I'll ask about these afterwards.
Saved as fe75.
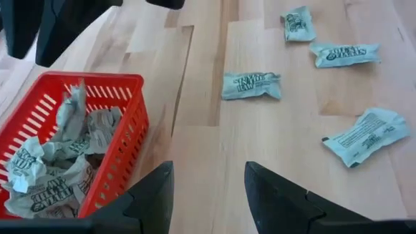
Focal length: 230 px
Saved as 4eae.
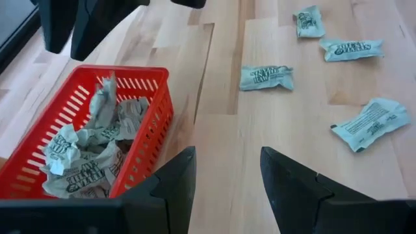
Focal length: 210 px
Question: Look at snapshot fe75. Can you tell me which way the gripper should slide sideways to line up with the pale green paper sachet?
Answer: right

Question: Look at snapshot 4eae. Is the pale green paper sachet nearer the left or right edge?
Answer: right

